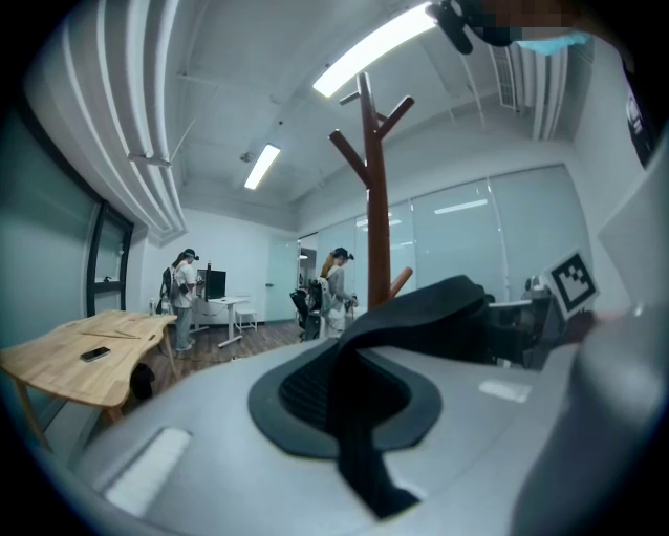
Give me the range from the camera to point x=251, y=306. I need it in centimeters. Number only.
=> 363.8
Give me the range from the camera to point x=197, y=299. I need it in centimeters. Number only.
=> 268.3
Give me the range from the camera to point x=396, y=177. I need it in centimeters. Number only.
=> 244.7
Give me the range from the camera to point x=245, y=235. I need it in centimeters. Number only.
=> 366.4
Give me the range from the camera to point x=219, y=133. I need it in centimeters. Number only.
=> 178.1
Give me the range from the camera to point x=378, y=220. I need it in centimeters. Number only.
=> 21.3
